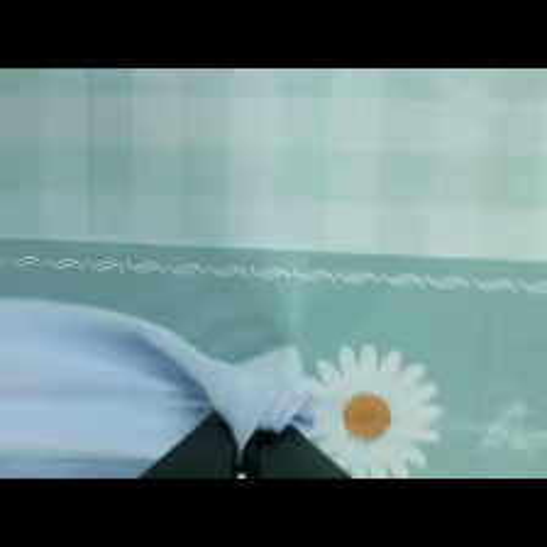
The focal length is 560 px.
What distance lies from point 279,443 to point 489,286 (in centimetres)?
34.3

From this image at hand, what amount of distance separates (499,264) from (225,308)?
0.711 feet

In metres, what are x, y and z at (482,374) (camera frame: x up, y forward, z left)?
(-0.056, 0.447, -0.195)

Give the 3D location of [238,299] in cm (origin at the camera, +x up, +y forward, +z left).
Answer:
(0.5, 46.1, -0.1)

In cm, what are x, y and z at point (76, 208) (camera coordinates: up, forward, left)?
(8.0, 46.5, 13.3)

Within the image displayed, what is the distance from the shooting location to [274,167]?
1.453 ft

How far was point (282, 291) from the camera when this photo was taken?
1.498 feet

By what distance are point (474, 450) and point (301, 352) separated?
16.2 centimetres

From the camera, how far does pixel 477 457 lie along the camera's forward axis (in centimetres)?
45.9

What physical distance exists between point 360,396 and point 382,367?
0.100ft

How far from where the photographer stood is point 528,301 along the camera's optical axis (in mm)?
436

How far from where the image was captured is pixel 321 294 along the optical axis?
45.3 cm

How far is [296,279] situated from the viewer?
0.453 metres

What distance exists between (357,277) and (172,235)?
15.4cm

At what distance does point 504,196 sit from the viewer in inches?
16.82

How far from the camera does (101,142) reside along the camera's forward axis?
45.4 centimetres

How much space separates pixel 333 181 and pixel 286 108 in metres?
0.067

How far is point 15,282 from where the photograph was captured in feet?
1.575
